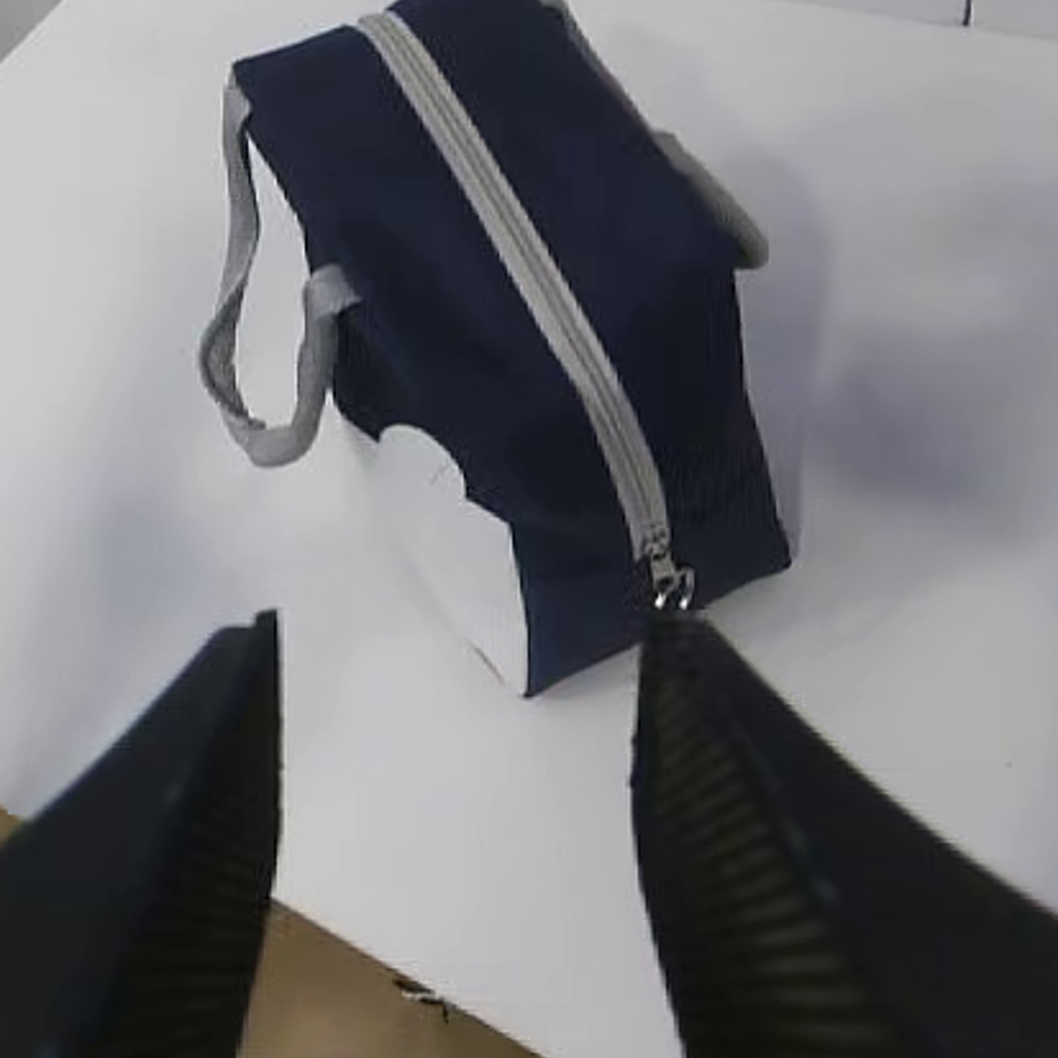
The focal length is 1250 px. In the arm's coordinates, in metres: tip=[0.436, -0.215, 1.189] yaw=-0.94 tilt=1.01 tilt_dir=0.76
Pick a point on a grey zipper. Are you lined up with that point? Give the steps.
Grey zipper: pixel (541, 283)
Going straight down, the gripper lands: below the picture
Offset right in the picture ≈ -0.004 m
Offset up in the picture ≈ 0.213 m
Picture right, in the arm's axes = (cos(yaw), sin(yaw)) = (cos(-0.94), sin(-0.94)) = (0.590, -0.808)
Picture up, in the arm's axes = (-sin(yaw), cos(yaw)) = (0.808, 0.590)
Move = offset right × picture right + offset up × picture up = -0.004 × (0.590, -0.808) + 0.213 × (0.808, 0.590) = (0.170, 0.129) m
New position = tip + move = (0.436, -0.215) + (0.170, 0.129) = (0.606, -0.086) m
Distance to move = √(0.170² + 0.129²) = 0.213 m
Lined up (within 0.02 m)? 0.213 ≥ 0.02, so no
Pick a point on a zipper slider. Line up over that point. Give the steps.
Zipper slider: pixel (672, 582)
Going straight down, the gripper lands: below the picture
Offset right in the picture ≈ 0.028 m
Offset up in the picture ≈ 0.163 m
Picture right, in the arm's axes = (cos(yaw), sin(yaw)) = (cos(-0.94), sin(-0.94)) = (0.590, -0.808)
Picture up, in the arm's axes = (-sin(yaw), cos(yaw)) = (0.808, 0.590)
Move = offset right × picture right + offset up × picture up = 0.028 × (0.590, -0.808) + 0.163 × (0.808, 0.590) = (0.148, 0.074) m
New position = tip + move = (0.436, -0.215) + (0.148, 0.074) = (0.584, -0.141) m
Distance to move = √(0.148² + 0.074²) = 0.165 m
Lined up to begin with (within 0.02 m)? 0.165 ≥ 0.02, so no
